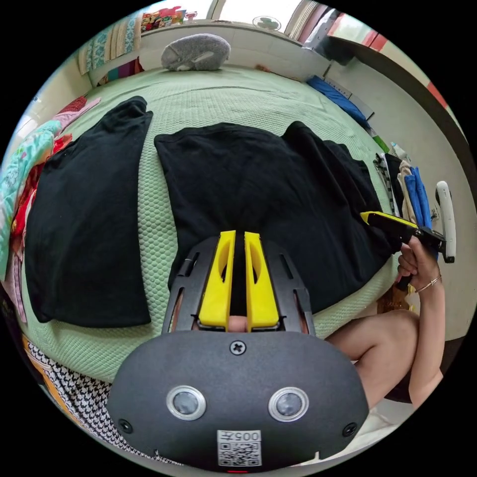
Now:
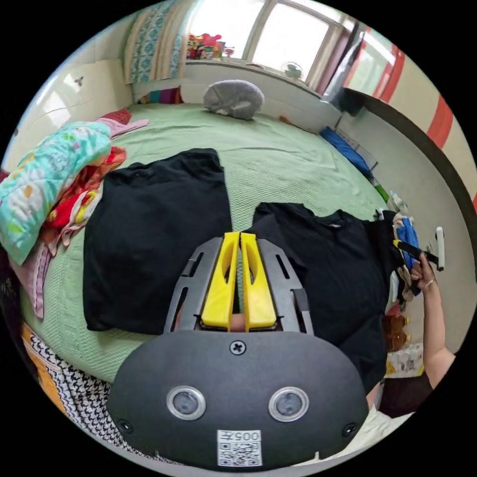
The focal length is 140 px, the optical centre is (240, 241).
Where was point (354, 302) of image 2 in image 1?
[352, 277]
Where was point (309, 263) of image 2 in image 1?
[272, 215]
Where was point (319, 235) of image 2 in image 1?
[292, 174]
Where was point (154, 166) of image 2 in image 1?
[80, 138]
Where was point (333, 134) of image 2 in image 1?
[321, 82]
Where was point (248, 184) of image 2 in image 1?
[182, 121]
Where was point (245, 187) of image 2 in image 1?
[176, 125]
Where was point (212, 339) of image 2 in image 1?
on the gripper
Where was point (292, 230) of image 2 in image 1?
[241, 166]
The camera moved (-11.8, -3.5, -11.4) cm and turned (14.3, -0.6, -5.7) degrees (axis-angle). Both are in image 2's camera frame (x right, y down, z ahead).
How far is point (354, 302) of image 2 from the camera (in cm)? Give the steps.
Same point in image 1: (352, 277)
Lens distortion: too large to triangulate
Estimated depth ≈ 28.3 cm
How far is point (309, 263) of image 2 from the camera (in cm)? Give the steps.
Same point in image 1: (272, 215)
Lens distortion: too large to triangulate
Estimated depth ≈ 31.3 cm
